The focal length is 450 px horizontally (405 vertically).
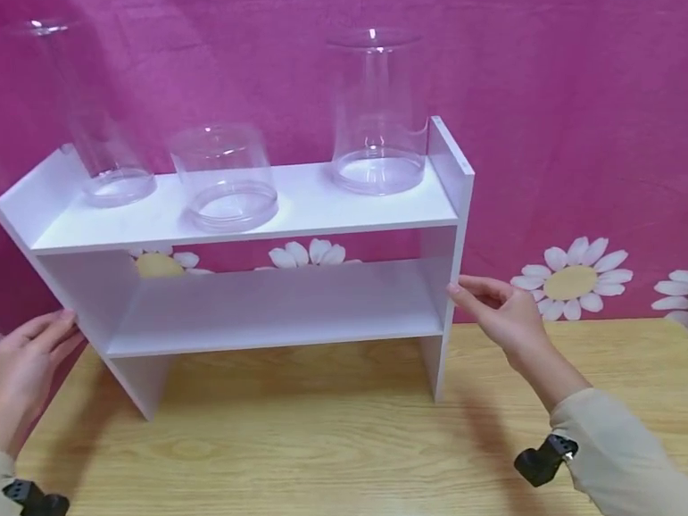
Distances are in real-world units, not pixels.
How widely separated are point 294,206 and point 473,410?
41.0 centimetres

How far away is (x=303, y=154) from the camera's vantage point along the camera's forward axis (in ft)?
1.871

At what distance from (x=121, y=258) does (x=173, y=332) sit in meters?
0.192

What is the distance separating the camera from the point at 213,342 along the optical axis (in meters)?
0.538

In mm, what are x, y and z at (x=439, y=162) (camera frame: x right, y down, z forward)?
(104, -116, 491)

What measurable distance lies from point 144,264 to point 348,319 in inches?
12.37

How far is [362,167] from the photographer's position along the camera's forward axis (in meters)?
0.511

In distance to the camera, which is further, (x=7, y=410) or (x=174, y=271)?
(x=174, y=271)

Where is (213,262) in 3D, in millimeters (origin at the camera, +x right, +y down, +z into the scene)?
(-187, 7, 639)

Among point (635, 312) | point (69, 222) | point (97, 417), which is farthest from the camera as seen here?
point (635, 312)

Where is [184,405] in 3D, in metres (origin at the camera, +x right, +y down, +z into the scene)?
(-0.233, 0.239, 0.648)

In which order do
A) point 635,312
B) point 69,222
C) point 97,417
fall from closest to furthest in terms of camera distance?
point 69,222
point 97,417
point 635,312

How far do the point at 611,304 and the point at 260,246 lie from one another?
0.560 metres

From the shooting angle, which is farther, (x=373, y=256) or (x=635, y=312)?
(x=635, y=312)

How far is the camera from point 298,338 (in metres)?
0.539

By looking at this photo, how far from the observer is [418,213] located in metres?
0.427

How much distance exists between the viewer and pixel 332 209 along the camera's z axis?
0.444 metres

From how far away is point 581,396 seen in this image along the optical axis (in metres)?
0.363

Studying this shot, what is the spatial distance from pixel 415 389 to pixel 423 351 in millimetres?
76

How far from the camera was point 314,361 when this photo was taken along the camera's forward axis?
2.307 ft

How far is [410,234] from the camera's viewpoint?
64.9 centimetres

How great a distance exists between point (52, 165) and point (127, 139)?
7.6 centimetres

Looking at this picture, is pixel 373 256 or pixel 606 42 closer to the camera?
pixel 606 42
